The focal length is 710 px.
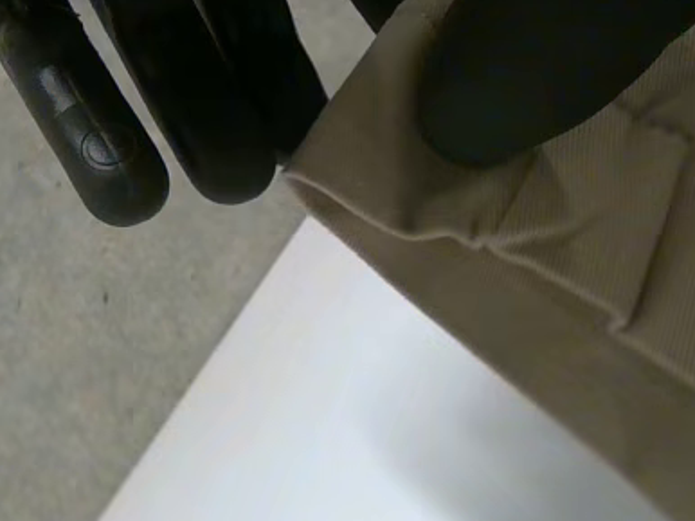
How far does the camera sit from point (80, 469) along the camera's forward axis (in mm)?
569

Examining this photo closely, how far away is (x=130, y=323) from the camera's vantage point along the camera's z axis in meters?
0.57

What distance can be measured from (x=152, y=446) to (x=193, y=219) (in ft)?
0.62

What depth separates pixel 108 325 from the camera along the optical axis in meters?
0.56

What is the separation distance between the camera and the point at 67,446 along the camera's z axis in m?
0.56

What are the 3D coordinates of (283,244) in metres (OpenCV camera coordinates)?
(-0.056, -0.015, 0.607)

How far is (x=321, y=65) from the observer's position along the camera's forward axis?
23.64 inches

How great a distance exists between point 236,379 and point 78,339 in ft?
0.43

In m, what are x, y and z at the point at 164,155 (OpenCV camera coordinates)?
(-0.148, -0.085, 0.561)

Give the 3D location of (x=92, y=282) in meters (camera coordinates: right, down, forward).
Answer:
(-0.202, 0.017, 0.552)

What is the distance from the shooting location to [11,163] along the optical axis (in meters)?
0.52

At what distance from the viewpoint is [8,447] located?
546 mm

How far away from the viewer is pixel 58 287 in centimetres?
54.3

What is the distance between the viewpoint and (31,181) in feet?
1.72
